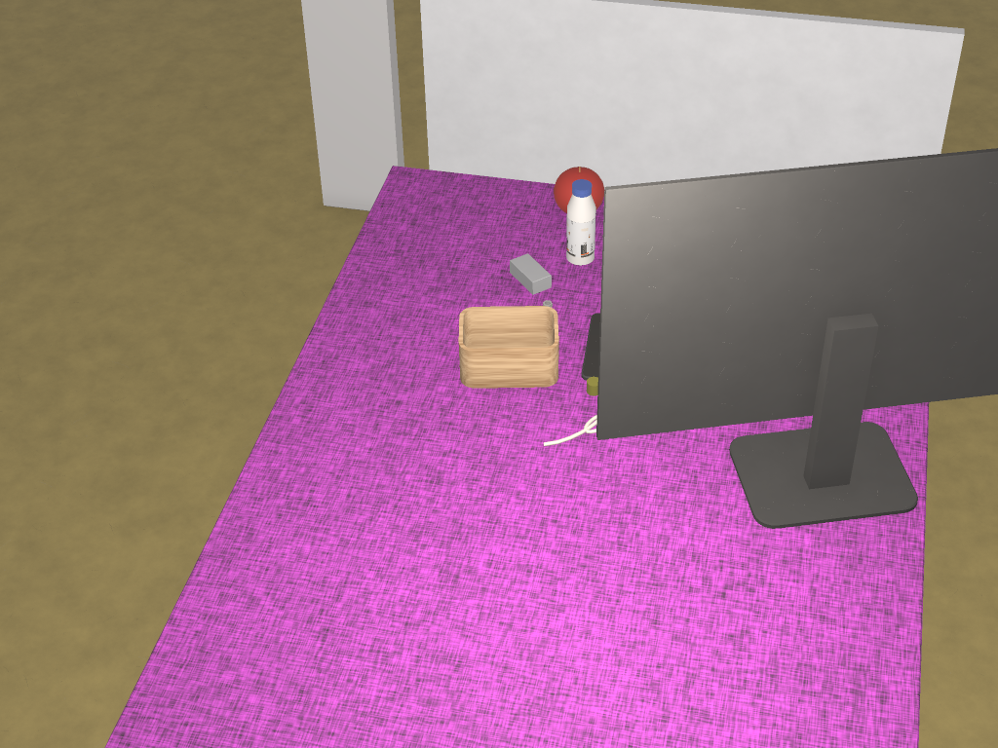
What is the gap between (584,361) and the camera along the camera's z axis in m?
2.27

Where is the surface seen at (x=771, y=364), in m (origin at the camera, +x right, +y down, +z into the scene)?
(0.337, -0.011, 1.944)

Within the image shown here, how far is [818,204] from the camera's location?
1791 mm

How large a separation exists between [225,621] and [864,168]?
932 mm

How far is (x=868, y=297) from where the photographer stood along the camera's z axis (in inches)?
74.63

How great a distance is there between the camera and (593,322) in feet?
7.66

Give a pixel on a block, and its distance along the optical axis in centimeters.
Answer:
(530, 274), 239.9 centimeters

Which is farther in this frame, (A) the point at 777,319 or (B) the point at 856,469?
(B) the point at 856,469

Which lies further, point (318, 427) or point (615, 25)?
point (615, 25)

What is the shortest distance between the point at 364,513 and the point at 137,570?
0.96m

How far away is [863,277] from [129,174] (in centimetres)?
241.2

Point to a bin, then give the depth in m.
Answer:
(509, 347), 2.304 m

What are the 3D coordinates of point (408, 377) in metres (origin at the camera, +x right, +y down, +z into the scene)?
(-0.130, 0.005, 2.261)

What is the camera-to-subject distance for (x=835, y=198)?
1790mm

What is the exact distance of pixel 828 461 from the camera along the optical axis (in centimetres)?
203.5

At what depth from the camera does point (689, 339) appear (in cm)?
189.7

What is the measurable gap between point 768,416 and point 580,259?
21.56 inches

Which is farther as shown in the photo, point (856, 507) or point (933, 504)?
point (933, 504)

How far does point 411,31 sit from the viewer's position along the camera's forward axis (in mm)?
4358
